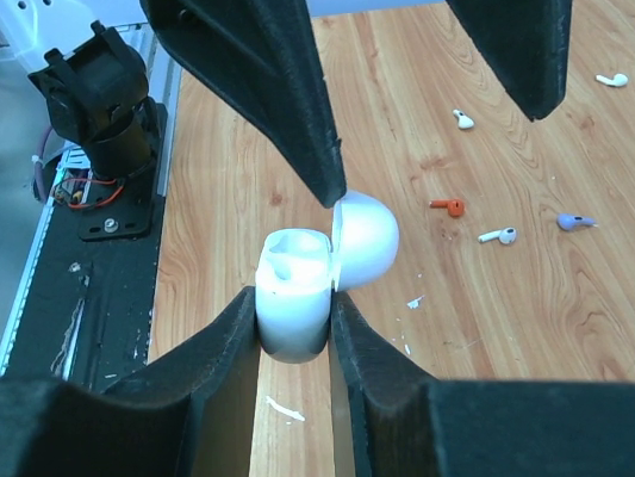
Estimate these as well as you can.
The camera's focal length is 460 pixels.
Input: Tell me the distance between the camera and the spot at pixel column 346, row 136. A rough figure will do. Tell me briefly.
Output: 521 millimetres or so.
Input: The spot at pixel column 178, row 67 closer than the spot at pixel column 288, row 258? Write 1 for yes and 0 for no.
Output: 0
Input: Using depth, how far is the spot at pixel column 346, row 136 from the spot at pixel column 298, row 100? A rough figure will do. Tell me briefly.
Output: Approximately 417 millimetres.
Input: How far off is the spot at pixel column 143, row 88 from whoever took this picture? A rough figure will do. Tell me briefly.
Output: Depth: 427 millimetres.
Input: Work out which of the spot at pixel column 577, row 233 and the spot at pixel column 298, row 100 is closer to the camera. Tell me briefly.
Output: The spot at pixel column 298, row 100, I think.
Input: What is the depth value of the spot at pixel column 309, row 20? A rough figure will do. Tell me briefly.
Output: 106 millimetres or so.
